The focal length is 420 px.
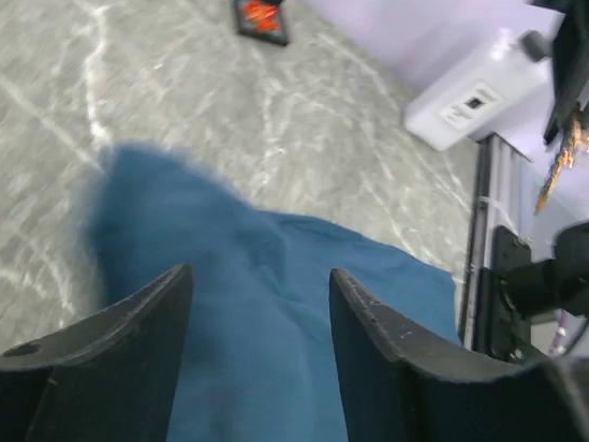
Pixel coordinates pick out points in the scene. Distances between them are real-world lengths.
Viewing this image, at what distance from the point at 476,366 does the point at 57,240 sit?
315 mm

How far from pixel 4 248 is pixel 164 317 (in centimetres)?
24.2

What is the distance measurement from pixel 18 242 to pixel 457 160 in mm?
564

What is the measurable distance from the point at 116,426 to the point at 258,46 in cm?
49.2

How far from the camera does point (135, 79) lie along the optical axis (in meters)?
0.396

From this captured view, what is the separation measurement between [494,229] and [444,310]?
0.613 feet

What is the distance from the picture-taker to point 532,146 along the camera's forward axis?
2.350ft

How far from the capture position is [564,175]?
2.416 feet

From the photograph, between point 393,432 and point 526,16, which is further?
point 526,16

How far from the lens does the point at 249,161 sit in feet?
1.404

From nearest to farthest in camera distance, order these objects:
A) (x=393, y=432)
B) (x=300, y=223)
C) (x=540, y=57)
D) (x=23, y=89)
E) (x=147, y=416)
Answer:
(x=393, y=432) → (x=147, y=416) → (x=23, y=89) → (x=300, y=223) → (x=540, y=57)

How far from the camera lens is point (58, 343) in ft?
0.253

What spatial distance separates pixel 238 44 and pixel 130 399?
0.470 metres

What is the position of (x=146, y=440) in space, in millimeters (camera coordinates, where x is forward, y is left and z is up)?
(98, 36, -53)

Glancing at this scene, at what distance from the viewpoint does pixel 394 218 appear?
0.506 m

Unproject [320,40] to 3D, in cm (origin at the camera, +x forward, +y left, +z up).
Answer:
(57.2, -3.5, 24.5)

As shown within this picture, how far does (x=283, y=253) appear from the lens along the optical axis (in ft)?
1.273

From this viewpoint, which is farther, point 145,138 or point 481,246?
point 481,246

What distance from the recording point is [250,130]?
44.5 cm

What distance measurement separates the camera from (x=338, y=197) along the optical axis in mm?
472

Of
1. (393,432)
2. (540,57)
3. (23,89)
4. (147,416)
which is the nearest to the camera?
(393,432)

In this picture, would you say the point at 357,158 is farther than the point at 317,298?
Yes

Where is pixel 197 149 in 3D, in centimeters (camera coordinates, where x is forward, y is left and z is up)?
(40.1, 9.3, 6.9)
